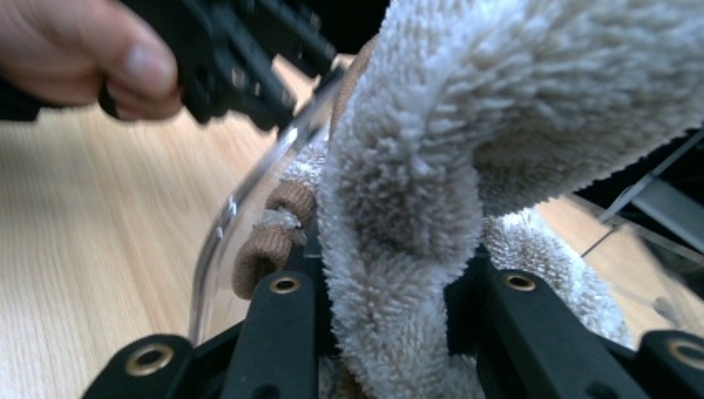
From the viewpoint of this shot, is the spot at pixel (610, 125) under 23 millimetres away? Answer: No
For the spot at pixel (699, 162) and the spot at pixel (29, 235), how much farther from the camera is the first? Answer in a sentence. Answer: That's about 1451 millimetres.
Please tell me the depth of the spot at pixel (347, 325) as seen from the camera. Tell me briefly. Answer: About 70 millimetres from the camera.
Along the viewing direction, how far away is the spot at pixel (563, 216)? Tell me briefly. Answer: Around 450 millimetres.
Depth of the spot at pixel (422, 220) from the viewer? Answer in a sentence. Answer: Its depth is about 63 millimetres.
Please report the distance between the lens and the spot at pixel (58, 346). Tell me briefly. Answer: Somewhere near 170 millimetres.
